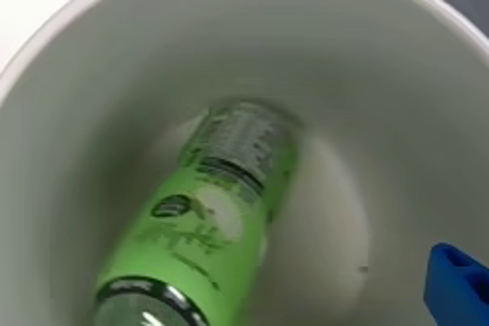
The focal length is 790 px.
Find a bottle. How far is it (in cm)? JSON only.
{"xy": [175, 289], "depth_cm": 30.9}
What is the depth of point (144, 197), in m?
0.48
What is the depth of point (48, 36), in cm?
27.7
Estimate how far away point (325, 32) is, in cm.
32.3
